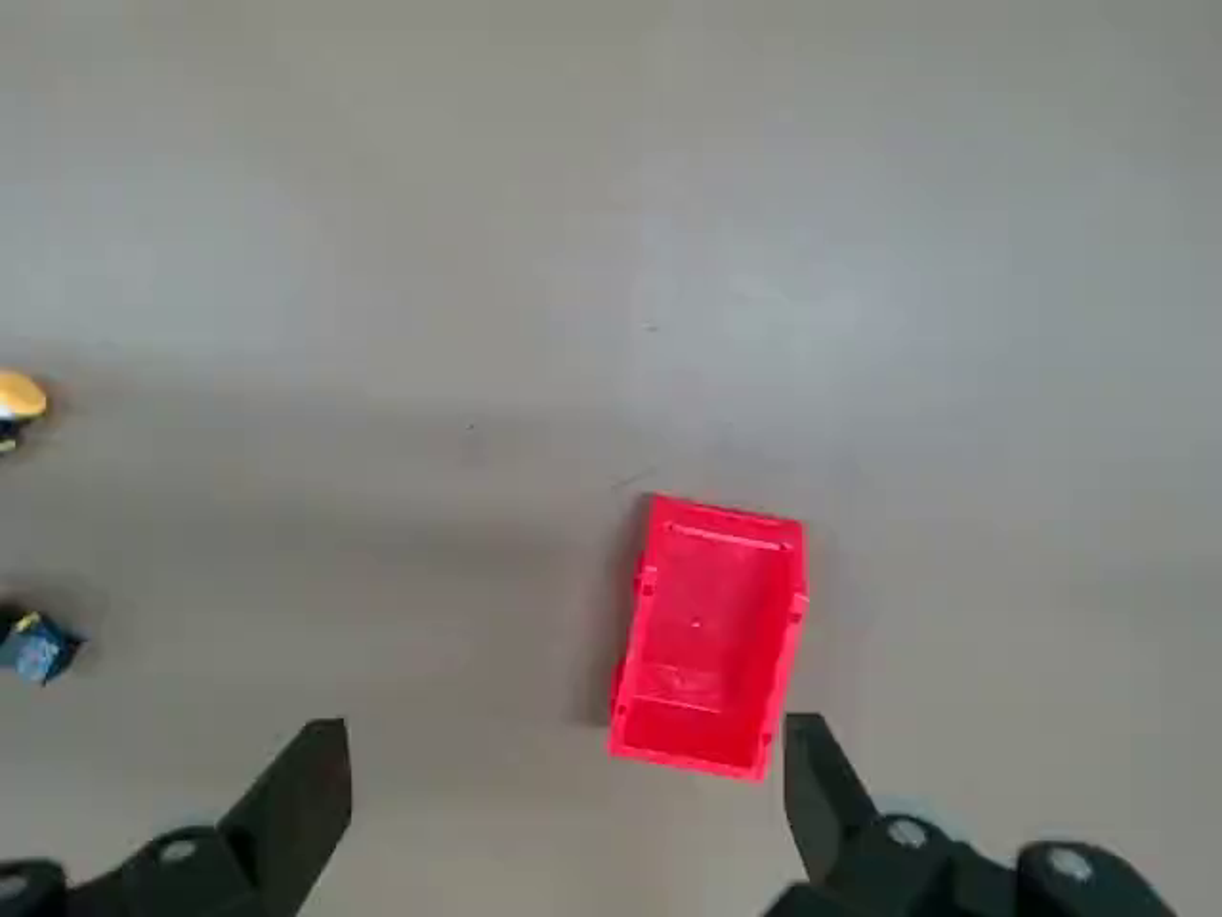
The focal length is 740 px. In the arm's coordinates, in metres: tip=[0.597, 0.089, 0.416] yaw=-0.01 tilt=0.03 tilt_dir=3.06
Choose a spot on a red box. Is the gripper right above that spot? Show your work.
Red box: at (718, 587)
Spot straight below the gripper: (618, 473)
Offset right in the image ≈ 0.075 m
Offset up in the image ≈ -0.086 m
Image right, in the arm's axes = (cos(yaw), sin(yaw)) = (cos(-0.01), sin(-0.01)) = (1.000, -0.010)
Image up, in the arm's axes = (-sin(yaw), cos(yaw)) = (0.010, 1.000)
Move = offset right × image right + offset up × image up = 0.075 × (1.000, -0.010) + (-0.086) × (0.010, 1.000) = (0.074, -0.087) m
Goal = tip + move = (0.597, 0.089) + (0.074, -0.087) = (0.671, 0.002) m
Length of the move = √(0.074² + (-0.087)²) = 0.114 m
Lined up (within 0.02 m)? 0.114 ≥ 0.02, so no
